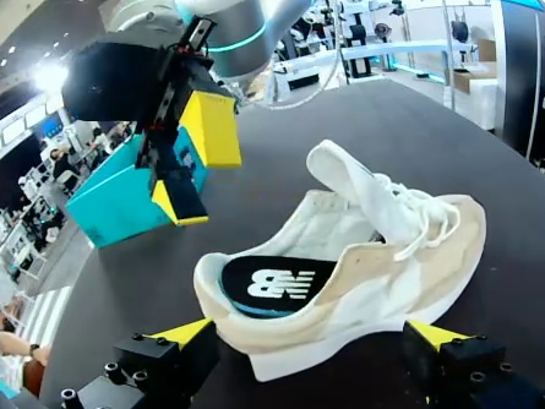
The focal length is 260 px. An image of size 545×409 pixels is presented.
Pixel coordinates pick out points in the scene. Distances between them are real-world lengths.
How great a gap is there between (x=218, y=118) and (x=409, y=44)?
259.8 centimetres

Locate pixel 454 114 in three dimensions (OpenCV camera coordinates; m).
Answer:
(0.439, -0.238, 0.498)

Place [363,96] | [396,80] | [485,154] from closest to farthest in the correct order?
1. [485,154]
2. [363,96]
3. [396,80]

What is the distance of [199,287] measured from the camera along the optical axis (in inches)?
6.71

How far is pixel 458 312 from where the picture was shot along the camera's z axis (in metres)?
0.182

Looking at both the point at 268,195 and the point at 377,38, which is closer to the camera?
the point at 268,195

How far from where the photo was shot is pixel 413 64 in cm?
384.5

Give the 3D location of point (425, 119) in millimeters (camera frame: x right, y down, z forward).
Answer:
(351, -210, 511)

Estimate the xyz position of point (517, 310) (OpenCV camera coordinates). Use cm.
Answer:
(23.4, 9.9, 14.9)

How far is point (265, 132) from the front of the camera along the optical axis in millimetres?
711

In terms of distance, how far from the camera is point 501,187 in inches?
10.83

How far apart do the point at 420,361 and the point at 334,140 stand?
52.0 cm

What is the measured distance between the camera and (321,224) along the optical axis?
8.39 inches

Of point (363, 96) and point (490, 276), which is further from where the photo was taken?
point (363, 96)

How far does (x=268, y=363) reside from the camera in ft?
0.625

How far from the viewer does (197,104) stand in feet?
0.389

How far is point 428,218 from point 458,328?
4.43 inches

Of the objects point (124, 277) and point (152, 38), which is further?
point (124, 277)

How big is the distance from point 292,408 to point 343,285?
12.7cm

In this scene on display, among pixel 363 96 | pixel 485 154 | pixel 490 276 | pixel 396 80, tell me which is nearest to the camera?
pixel 490 276

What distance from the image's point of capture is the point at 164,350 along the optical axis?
0.212ft

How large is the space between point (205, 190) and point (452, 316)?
50.0 centimetres

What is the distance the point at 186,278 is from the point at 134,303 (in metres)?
0.106
